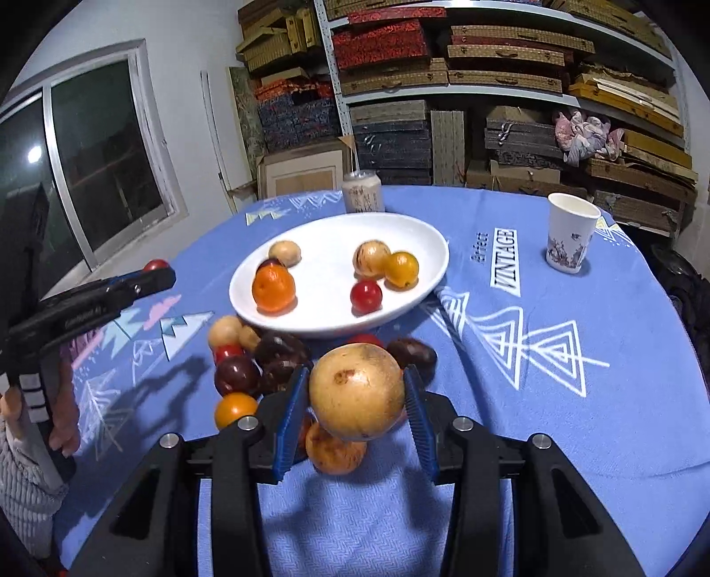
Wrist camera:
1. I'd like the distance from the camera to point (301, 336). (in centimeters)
22.7 cm
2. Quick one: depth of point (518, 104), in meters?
0.846 m
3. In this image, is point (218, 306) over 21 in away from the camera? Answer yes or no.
no
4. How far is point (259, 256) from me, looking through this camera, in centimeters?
36.2 cm
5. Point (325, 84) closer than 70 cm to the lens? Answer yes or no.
no
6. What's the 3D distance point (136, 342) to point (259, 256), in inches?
9.3 in
